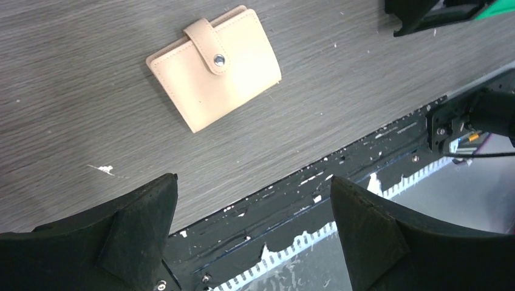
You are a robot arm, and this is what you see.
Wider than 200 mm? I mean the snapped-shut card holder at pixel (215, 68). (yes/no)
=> no
